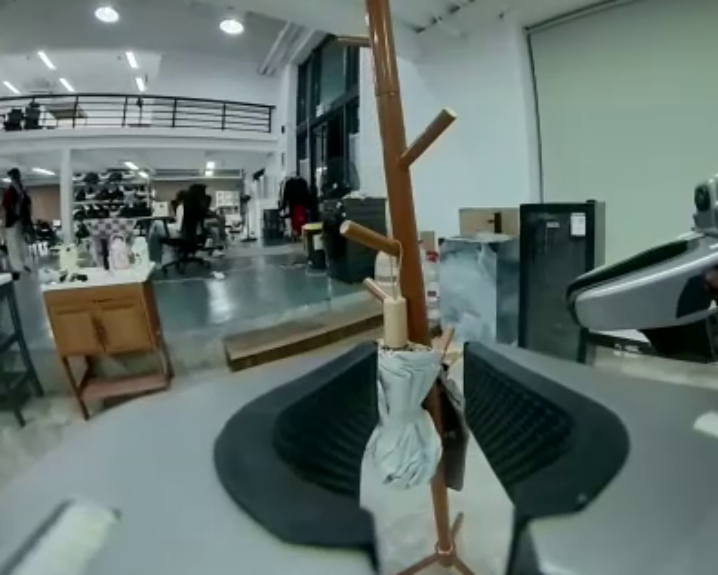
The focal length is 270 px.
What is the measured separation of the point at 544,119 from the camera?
1.496m

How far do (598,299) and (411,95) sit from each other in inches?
118.58

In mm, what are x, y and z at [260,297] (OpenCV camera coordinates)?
(-899, 110, 2590)

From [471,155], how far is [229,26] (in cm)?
559.4

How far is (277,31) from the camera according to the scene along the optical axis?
4241mm

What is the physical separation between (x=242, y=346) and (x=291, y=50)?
607.9 cm

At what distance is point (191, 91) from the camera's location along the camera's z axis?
193.60 inches

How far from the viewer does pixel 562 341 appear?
1.159 meters

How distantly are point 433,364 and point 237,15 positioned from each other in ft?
21.428

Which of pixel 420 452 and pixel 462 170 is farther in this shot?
pixel 462 170

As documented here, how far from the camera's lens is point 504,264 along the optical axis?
1.589 metres

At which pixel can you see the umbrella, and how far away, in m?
(406, 419), 0.363 m

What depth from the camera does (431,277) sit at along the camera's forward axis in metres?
2.099

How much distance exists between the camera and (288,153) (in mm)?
5794

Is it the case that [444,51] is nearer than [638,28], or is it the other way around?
[638,28]

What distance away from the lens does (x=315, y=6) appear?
1450 mm

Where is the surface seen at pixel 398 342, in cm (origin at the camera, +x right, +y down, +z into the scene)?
(4.8, 7.0, 34.9)

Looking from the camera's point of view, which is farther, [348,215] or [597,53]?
[348,215]
